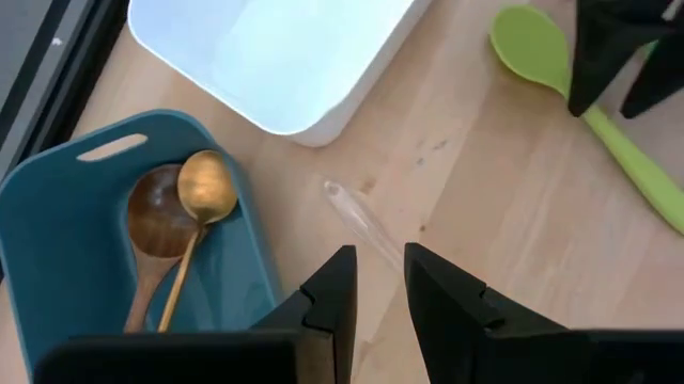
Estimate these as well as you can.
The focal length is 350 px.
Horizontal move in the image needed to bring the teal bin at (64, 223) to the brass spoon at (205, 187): right.
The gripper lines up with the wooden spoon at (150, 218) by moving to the left.
